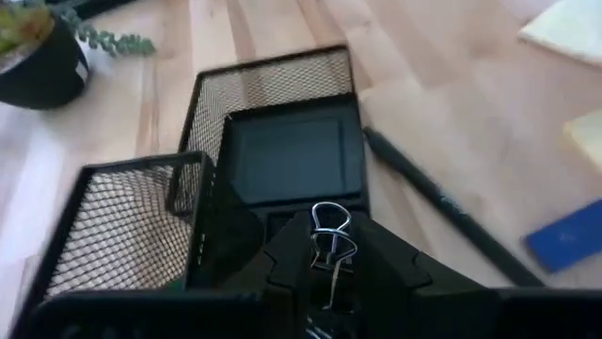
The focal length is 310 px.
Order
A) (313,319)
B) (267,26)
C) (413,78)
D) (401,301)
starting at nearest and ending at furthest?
(401,301)
(313,319)
(413,78)
(267,26)

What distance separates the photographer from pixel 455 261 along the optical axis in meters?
0.16

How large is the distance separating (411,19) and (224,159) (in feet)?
0.64

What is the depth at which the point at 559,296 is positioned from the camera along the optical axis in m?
0.04

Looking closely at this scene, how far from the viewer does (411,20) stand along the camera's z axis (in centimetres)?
25.7

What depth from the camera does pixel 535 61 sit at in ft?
0.68

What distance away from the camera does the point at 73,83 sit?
1.001 feet

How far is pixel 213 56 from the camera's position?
29.6 centimetres

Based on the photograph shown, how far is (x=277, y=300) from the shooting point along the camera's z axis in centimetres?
3.7

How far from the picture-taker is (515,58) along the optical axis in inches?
8.39

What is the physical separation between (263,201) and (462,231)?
0.385 feet

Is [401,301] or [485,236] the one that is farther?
[485,236]

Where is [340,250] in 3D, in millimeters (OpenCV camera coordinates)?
(14, 30, 119)

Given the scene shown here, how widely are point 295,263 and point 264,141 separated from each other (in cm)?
16.7

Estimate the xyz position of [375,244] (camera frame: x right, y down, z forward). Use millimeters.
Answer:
(19, 19, 79)

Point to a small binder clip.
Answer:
(335, 248)

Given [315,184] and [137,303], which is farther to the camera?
[315,184]

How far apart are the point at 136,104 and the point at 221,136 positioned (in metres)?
0.11
